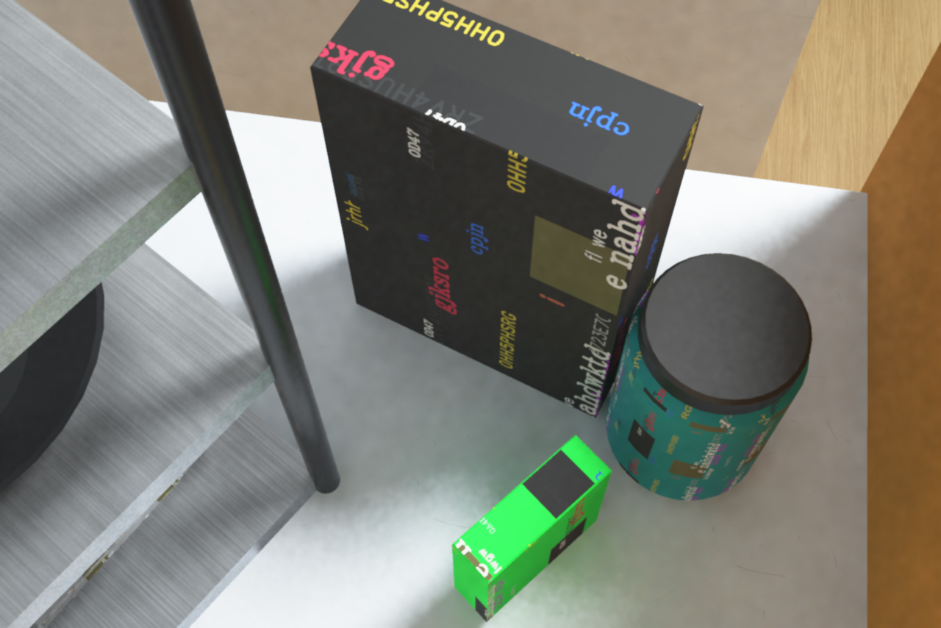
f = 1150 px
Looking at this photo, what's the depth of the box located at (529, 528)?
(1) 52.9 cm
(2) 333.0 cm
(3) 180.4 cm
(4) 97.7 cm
(1) 52.9 cm
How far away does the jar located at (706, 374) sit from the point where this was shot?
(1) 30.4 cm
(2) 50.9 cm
(2) 50.9 cm
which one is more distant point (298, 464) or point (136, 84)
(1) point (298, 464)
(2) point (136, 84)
(2) point (136, 84)
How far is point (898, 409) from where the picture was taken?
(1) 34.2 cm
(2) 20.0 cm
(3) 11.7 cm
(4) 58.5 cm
(4) 58.5 cm
